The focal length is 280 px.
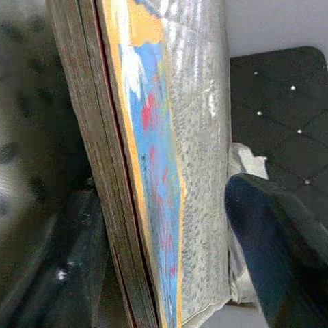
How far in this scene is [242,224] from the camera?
9.2cm

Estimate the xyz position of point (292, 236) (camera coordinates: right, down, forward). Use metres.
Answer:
(0.030, 0.017, 0.065)

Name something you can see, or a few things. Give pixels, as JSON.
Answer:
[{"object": "book", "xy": [142, 157]}]

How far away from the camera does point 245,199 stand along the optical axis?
0.090 meters

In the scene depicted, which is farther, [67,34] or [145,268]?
[145,268]

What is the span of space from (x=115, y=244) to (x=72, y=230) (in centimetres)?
1.7

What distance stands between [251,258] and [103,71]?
68mm

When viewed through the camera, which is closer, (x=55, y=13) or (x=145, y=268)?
(x=55, y=13)

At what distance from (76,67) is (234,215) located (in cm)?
7.0

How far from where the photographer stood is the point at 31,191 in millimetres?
76

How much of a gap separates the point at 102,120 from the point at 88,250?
0.032 m

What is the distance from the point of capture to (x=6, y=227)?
2.82 inches

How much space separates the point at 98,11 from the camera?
61mm

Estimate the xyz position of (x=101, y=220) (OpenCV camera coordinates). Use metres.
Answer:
(-0.017, 0.015, 0.075)

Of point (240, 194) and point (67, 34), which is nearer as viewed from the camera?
point (67, 34)

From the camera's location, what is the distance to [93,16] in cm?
6.1

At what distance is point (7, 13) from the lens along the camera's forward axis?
7.9cm

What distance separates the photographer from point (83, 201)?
0.074 metres
